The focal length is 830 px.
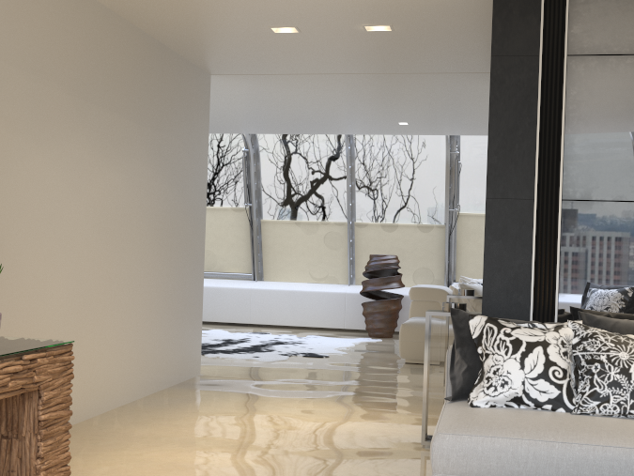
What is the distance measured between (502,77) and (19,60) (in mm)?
2881

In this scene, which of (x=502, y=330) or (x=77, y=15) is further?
(x=77, y=15)

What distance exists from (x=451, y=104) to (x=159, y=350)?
4.27 m

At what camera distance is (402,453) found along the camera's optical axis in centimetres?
509

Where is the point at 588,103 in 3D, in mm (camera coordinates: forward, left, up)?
(5022, -1637, 809)

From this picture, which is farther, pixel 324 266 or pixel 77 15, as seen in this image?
pixel 324 266

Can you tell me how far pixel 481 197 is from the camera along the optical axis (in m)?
12.7

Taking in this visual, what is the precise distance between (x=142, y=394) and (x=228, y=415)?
970 millimetres

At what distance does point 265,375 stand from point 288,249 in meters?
5.51

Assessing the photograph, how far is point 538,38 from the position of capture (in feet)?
16.7

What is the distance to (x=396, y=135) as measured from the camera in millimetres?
12637

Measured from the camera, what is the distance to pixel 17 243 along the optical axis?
4899mm

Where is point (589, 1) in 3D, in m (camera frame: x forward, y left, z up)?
(5.03, -1.64, 1.43)

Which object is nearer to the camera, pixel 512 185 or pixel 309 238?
pixel 512 185

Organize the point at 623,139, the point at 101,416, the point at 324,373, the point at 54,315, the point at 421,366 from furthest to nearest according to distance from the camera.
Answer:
the point at 421,366
the point at 324,373
the point at 101,416
the point at 54,315
the point at 623,139

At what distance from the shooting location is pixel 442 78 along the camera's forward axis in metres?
7.84

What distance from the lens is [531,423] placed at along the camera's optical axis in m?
3.88

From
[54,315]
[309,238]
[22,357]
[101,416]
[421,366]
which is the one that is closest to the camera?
[22,357]

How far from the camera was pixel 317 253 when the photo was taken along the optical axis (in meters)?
13.5

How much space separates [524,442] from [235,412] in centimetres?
297

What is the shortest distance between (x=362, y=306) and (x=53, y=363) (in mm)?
9314

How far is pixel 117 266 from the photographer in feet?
20.4

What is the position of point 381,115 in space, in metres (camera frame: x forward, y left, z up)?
(10.07, -0.78, 1.47)
